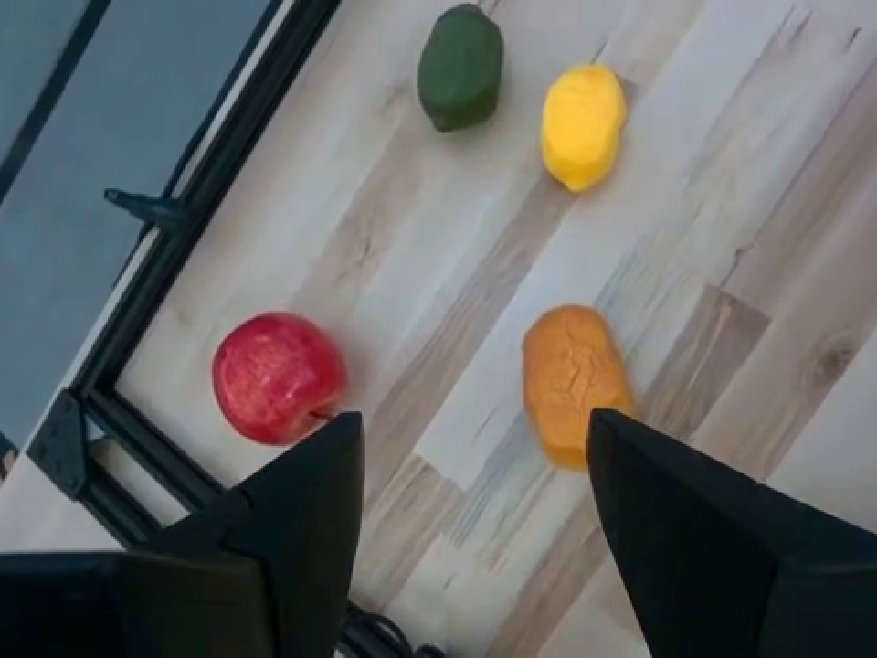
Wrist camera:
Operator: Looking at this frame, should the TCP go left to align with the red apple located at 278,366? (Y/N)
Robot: Y
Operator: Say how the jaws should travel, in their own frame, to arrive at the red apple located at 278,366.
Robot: left 9.4cm, down 8.0cm and forward 22.2cm
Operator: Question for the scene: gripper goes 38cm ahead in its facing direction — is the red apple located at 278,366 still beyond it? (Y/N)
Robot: N
